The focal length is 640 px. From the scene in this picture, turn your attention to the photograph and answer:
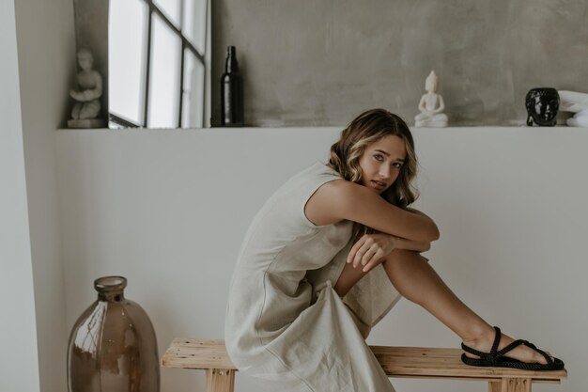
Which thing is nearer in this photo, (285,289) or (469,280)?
(285,289)

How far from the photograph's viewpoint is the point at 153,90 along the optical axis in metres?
2.15

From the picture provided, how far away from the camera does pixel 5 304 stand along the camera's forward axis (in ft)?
6.44

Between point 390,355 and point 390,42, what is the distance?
105 cm

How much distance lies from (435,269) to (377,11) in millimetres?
881

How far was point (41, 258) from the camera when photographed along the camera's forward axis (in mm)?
2010

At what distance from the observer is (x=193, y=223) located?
2113 millimetres

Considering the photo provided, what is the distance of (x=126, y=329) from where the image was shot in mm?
1954

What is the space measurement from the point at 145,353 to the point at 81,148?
2.29 feet

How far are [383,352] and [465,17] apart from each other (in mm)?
1143

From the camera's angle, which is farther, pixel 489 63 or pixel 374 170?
pixel 489 63

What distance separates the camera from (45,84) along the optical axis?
2.03 m

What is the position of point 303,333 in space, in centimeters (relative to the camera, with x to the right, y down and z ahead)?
(2, 35, 161)

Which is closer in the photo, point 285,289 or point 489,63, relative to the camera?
point 285,289

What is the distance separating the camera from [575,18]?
82.7 inches

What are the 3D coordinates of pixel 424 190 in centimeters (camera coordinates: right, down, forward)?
(42, -2, 203)

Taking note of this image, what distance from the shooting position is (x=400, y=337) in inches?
83.7

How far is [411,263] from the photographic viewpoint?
1693mm

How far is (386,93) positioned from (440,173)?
348 millimetres

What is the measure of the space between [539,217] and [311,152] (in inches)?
29.5

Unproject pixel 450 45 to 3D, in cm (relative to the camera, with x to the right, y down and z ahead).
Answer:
(52, -50, 214)
